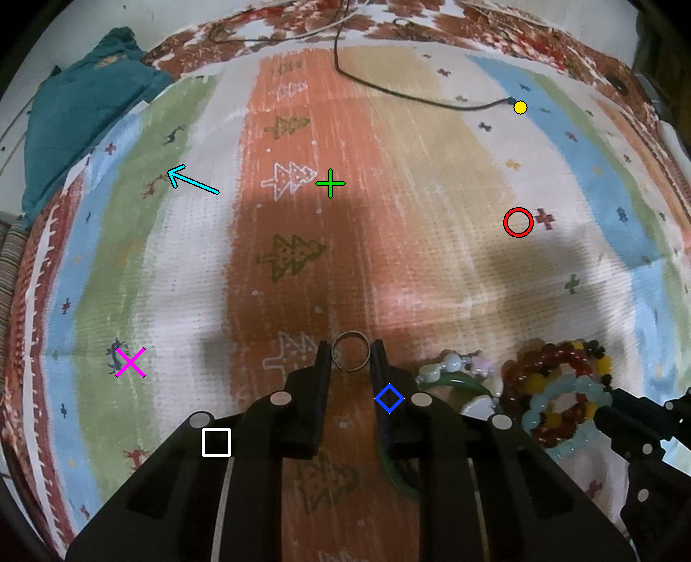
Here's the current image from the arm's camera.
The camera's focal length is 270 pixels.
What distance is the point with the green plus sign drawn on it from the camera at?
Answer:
about 180 mm
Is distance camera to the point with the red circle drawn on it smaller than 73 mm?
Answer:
no
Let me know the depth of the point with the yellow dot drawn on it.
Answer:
about 223 mm
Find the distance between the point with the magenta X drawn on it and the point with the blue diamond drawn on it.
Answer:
about 178 mm
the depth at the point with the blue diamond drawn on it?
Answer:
about 81 mm
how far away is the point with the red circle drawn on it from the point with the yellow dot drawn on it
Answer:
about 203 mm
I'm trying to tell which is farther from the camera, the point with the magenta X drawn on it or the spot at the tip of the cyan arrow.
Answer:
the spot at the tip of the cyan arrow
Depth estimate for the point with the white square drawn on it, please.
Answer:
about 62 mm
